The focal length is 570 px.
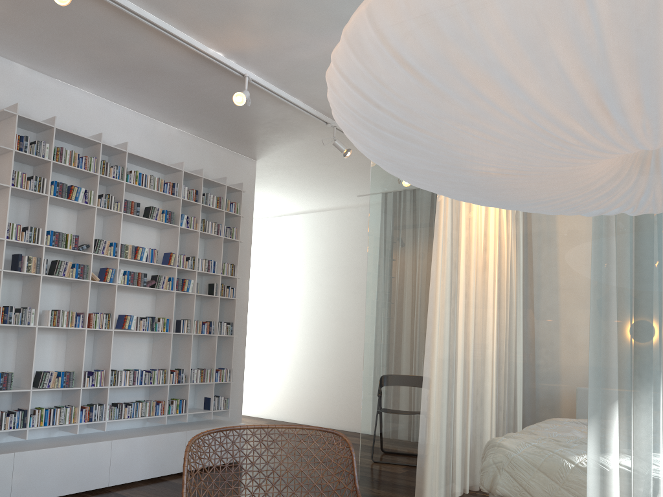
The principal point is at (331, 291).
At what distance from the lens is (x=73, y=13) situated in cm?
314

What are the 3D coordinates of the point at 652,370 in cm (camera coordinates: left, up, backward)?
(-125, -31, -223)

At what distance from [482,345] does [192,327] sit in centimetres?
269

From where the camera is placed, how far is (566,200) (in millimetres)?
1491

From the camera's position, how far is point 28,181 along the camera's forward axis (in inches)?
142

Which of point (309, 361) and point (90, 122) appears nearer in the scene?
point (90, 122)

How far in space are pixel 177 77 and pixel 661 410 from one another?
11.2 ft

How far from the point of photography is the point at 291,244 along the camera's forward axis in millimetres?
7731

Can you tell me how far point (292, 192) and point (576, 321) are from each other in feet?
15.5

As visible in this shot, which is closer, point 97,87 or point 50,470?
point 50,470

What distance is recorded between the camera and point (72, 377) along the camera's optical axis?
381cm

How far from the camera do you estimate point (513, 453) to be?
251 cm

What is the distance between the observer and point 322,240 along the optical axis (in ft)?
24.4

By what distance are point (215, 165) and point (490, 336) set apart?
3.37m

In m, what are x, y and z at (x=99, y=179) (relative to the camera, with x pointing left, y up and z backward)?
(1.66, 0.80, -4.09)

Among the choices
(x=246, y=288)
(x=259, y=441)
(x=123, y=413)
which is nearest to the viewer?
(x=259, y=441)

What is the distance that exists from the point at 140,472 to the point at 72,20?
2.93 meters

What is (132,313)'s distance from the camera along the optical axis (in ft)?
14.5

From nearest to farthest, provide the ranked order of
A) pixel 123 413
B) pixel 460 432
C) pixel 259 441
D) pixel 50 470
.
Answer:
pixel 259 441 → pixel 460 432 → pixel 50 470 → pixel 123 413

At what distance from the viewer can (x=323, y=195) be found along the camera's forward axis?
6803 mm

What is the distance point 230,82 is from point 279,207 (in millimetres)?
3610

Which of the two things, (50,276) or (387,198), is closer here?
(387,198)

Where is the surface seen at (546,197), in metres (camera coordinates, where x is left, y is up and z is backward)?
(-0.55, 0.24, -1.47)
